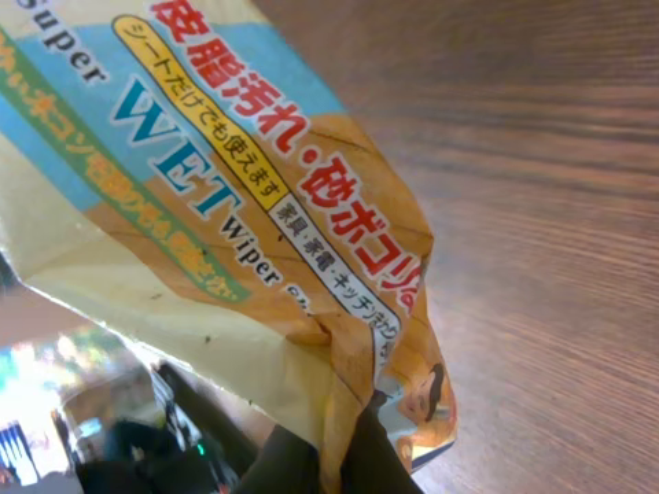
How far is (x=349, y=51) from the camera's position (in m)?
0.239

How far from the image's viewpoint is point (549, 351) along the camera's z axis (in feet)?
0.631

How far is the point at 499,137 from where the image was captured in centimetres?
18.8

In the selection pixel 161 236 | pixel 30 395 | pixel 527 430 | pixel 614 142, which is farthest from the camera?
pixel 30 395

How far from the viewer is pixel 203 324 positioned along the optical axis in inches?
3.29

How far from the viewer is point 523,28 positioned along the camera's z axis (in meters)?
0.170

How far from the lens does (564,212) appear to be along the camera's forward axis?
174mm

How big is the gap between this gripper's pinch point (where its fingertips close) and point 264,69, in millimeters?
74

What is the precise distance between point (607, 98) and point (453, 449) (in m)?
0.193

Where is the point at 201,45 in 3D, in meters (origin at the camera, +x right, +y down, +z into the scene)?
(-0.027, -0.042, 0.093)

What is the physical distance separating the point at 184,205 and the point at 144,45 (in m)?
0.034

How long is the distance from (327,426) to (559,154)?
14.8cm

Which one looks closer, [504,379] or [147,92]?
[147,92]

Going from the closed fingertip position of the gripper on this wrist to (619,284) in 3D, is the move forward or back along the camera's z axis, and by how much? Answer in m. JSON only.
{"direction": "forward", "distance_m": 0.070}

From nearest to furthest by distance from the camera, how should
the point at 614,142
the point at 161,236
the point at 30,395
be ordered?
1. the point at 161,236
2. the point at 614,142
3. the point at 30,395

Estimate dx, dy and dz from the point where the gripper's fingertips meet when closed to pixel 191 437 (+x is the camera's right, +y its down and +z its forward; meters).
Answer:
(-0.162, 0.191, 0.429)

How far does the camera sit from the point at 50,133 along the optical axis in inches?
3.40

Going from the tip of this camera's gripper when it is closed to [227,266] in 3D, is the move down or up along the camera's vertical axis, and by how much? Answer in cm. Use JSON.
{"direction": "up", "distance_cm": 3.1}

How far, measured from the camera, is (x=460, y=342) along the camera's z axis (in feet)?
0.749

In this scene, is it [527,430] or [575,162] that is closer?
[575,162]

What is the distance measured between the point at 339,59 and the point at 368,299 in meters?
0.193

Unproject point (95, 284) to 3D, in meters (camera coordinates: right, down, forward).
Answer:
(-0.047, 0.008, 0.088)

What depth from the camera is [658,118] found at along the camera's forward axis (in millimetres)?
145

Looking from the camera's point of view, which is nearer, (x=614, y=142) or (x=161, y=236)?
(x=161, y=236)

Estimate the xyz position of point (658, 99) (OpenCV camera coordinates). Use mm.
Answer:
(107, -48, 144)
